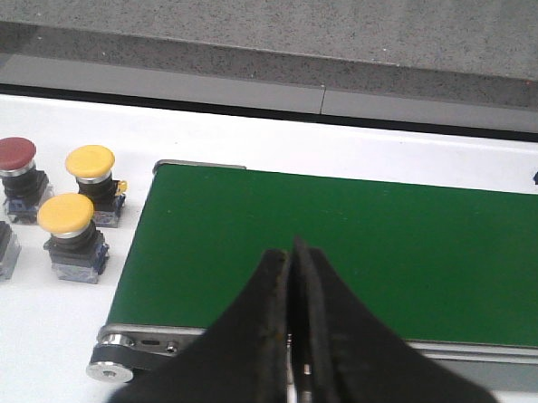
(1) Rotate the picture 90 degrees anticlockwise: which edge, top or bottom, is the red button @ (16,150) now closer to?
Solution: bottom
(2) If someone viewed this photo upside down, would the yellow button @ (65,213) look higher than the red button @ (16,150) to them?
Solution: yes
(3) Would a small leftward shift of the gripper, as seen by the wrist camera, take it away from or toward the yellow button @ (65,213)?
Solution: toward
